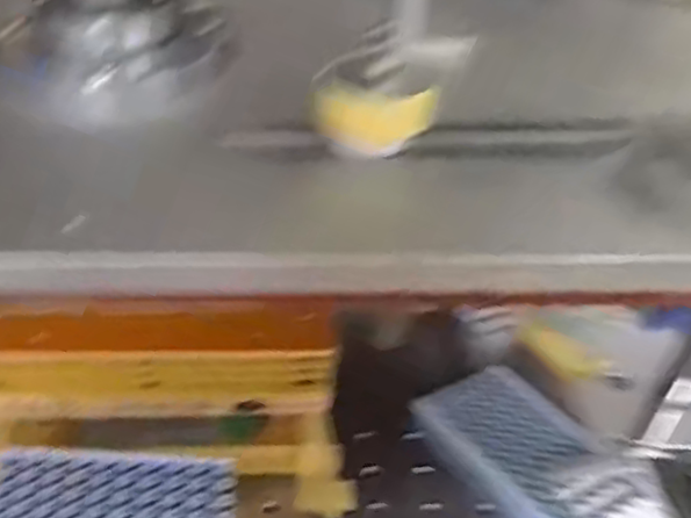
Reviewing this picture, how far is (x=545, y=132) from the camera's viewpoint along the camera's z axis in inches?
16.27

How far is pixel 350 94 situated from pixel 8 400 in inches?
9.59

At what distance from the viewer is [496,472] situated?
462 millimetres

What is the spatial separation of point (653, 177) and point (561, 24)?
196mm

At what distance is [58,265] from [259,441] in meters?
0.205

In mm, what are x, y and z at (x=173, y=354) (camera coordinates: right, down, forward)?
(-94, 52, 416)

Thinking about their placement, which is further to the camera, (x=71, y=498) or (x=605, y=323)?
(x=605, y=323)

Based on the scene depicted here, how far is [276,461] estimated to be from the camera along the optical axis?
1.518 ft

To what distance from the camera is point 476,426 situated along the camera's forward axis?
48.2cm

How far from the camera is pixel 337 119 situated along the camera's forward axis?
0.364m

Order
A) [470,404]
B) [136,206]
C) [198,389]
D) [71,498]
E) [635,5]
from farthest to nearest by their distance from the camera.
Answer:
1. [635,5]
2. [470,404]
3. [198,389]
4. [136,206]
5. [71,498]

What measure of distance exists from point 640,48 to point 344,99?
0.790 feet

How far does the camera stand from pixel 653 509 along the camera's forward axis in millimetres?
454

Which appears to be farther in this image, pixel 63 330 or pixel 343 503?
pixel 343 503

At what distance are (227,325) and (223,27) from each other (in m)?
0.164

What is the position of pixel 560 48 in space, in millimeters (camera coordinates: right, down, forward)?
(124, -126, 528)

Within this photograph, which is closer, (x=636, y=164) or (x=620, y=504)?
(x=636, y=164)

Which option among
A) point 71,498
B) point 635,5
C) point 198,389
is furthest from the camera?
point 635,5

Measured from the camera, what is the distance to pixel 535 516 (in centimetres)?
44.4

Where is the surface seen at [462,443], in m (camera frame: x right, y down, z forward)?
(0.066, 0.109, 0.474)

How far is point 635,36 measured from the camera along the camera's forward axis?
532mm

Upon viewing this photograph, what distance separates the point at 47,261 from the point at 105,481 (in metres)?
0.114

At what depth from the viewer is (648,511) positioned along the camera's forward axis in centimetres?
45.2
